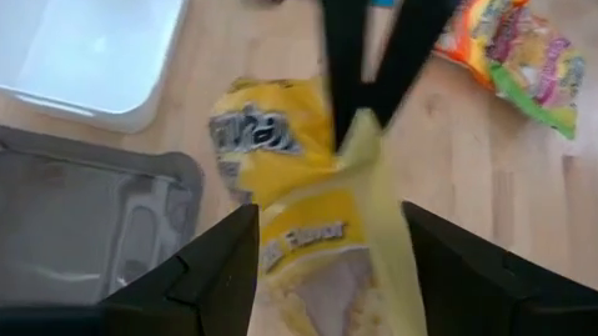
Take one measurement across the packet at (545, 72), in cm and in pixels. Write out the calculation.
Real size ≈ 10.3 cm
Edge pixels: (495, 39), (577, 94)
Size in pixels = sqrt((577 - 495)^2 + (94 - 39)^2) = 99 px
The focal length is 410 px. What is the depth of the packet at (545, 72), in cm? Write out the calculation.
Distance = focal length * real size / size in pixels = 410 * 10.3 / 99 = 42.7 cm
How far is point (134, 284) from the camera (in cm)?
6.4
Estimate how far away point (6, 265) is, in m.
0.320
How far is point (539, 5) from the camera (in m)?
0.511
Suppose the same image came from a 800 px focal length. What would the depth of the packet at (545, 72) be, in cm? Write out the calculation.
Distance = focal length * real size / size in pixels = 800 * 10.3 / 99 = 83.2 cm
